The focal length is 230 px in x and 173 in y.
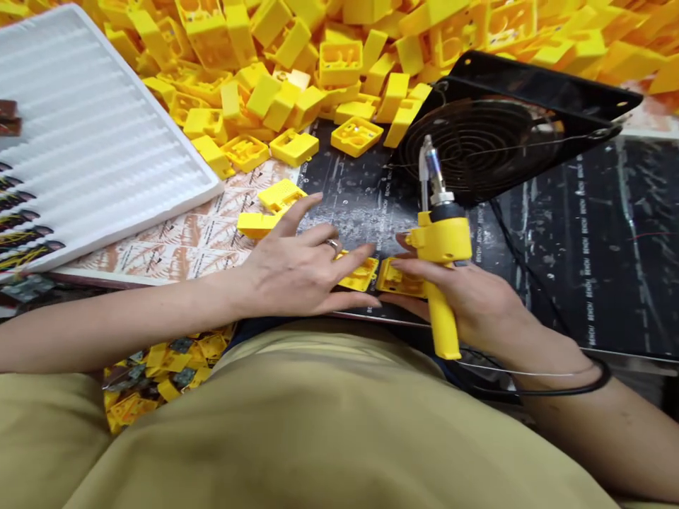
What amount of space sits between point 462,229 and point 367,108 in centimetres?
24.3

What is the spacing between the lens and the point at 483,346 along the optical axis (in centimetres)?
19.8

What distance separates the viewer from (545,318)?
0.875 feet

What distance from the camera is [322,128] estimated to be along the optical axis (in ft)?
0.97

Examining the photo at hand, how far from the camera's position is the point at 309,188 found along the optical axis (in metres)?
0.27

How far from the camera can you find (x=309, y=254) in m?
0.17

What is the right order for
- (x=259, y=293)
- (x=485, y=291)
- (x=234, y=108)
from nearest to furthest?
(x=259, y=293), (x=485, y=291), (x=234, y=108)

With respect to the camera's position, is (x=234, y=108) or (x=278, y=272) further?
(x=234, y=108)

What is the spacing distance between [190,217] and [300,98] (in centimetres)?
21.3

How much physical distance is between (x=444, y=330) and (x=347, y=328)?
173 millimetres

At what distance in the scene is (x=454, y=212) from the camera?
16.5cm

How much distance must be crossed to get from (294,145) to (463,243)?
226 millimetres

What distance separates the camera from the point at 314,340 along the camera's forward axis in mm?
293

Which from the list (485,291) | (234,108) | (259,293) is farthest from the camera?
(234,108)

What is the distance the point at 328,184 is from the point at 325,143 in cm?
7.8

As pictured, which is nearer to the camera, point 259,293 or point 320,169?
point 259,293

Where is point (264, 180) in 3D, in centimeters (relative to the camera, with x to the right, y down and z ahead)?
(-9.2, -12.1, 26.4)

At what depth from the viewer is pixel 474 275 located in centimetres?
19.7

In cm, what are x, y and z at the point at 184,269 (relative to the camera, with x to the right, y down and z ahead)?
(-17.3, 2.3, 22.4)

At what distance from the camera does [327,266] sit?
0.17 metres

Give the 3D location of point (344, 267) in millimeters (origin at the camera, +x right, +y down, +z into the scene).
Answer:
(2, 14, 178)

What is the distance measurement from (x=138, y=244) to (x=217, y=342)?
0.31 meters

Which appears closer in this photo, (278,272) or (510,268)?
(278,272)
